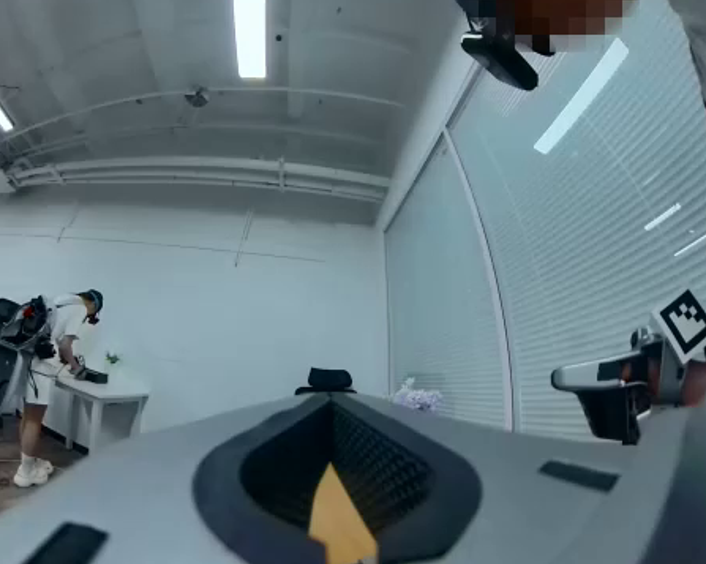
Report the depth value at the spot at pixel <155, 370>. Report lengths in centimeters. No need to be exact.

147

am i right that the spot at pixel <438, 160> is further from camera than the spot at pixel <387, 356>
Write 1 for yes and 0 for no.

0

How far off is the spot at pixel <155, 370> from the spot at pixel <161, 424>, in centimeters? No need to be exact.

44

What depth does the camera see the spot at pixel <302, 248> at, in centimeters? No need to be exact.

219

